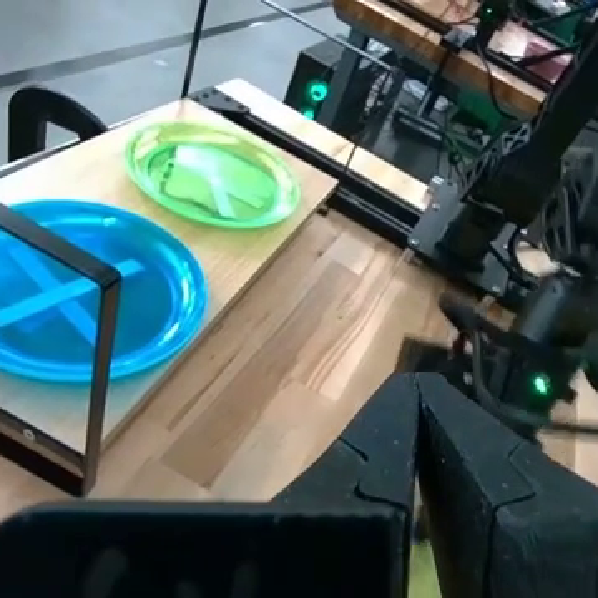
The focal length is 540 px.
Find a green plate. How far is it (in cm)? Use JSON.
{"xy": [210, 173], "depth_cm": 50.6}
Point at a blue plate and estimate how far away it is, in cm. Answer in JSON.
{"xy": [14, 306], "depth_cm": 32.5}
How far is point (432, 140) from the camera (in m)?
2.609
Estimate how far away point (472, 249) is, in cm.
61.6
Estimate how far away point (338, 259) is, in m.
0.581
